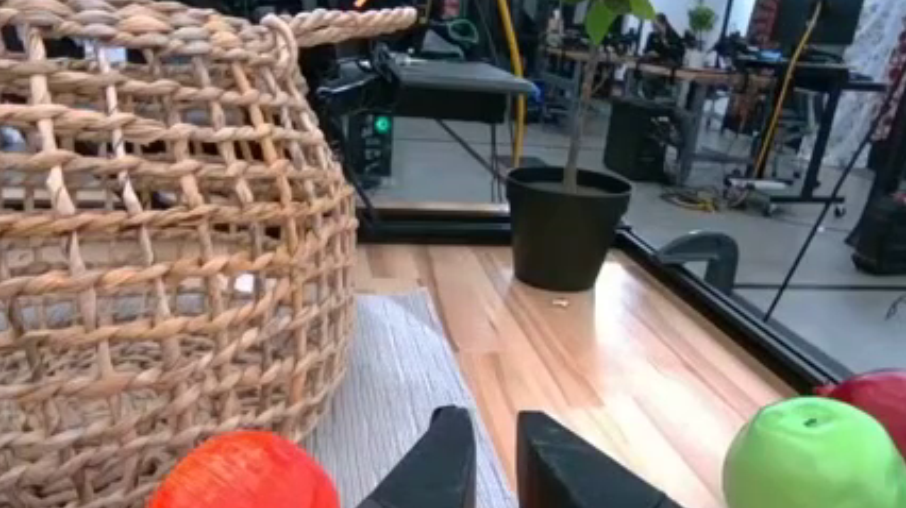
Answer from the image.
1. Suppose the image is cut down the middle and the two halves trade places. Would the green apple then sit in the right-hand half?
No.
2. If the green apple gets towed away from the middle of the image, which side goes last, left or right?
Left.
